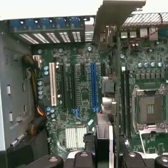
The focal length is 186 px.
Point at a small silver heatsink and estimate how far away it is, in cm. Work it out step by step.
Position in the image: (74, 137)
Opposite edges: (75, 125), (75, 149)
Span in pixels = 149 − 125 = 24 px
True span ≈ 4.9 cm
Distance from the camera = focal length × true span / span in pixels = 186 × 4.9 / 24 = 38.0 cm
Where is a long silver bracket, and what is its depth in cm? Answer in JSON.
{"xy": [114, 16], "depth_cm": 11.4}
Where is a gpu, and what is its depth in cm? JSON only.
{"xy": [106, 136], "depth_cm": 12.3}
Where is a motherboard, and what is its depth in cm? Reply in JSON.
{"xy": [80, 107], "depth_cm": 38.0}
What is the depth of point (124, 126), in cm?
38.4
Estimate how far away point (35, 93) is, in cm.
36.7
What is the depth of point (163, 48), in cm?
38.1
